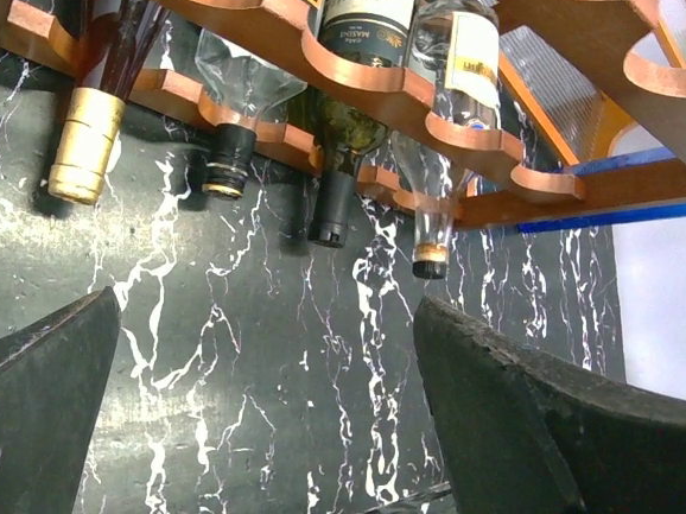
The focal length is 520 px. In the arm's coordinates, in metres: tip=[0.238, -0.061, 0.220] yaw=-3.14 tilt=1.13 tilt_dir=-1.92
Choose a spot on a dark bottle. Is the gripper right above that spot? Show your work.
Dark bottle: pixel (122, 18)
Going straight down, the gripper lands at: (68, 299)
Offset right in the picture: about 0.003 m
Offset up in the picture: about 0.156 m
Picture right, in the arm's axes = (cos(yaw), sin(yaw)) = (cos(-3.14), sin(-3.14)) = (-1.000, -0.002)
Picture up, in the arm's axes = (-sin(yaw), cos(yaw)) = (0.002, -1.000)
Move = offset right * picture right + offset up * picture up = 0.003 * (-1.000, -0.002) + 0.156 * (0.002, -1.000) = (-0.003, -0.156) m
Target = tip + move = (0.238, -0.061) + (-0.003, -0.156) = (0.235, -0.217) m
Length of the move = sqrt((-0.003)^2 + (-0.156)^2) = 0.156 m
Lined up (within 0.02 m)? 0.156 >= 0.02, so no
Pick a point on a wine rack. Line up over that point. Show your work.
Wine rack: pixel (588, 4)
Going straight down, the gripper lands at: (68, 299)
Offset right in the picture: about 0.119 m
Offset up in the picture: about 0.113 m
Picture right, in the arm's axes = (cos(yaw), sin(yaw)) = (cos(-3.14), sin(-3.14)) = (-1.000, -0.002)
Picture up, in the arm's axes = (-sin(yaw), cos(yaw)) = (0.002, -1.000)
Move = offset right * picture right + offset up * picture up = 0.119 * (-1.000, -0.002) + 0.113 * (0.002, -1.000) = (-0.119, -0.113) m
Target = tip + move = (0.238, -0.061) + (-0.119, -0.113) = (0.119, -0.174) m
Length of the move = sqrt((-0.119)^2 + (-0.113)^2) = 0.164 m
Lined up before moving (within 0.02 m)? 0.164 >= 0.02, so no
